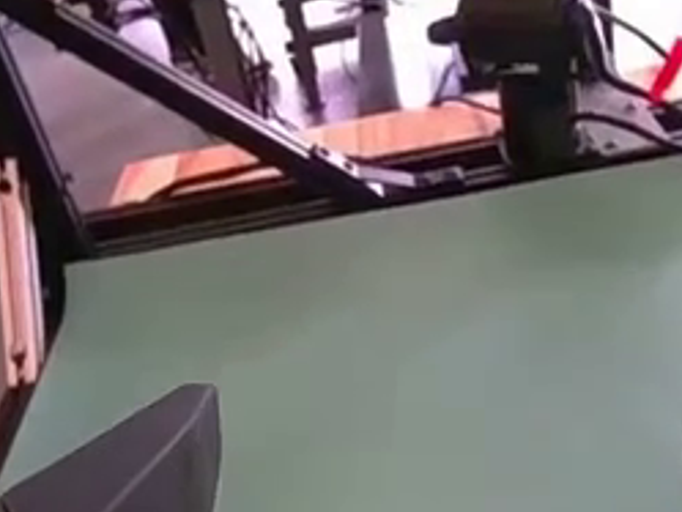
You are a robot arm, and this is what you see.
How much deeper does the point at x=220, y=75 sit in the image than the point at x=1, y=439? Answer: 121 centimetres
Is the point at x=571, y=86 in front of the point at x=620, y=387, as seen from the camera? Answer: no
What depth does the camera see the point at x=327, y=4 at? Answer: 303 centimetres
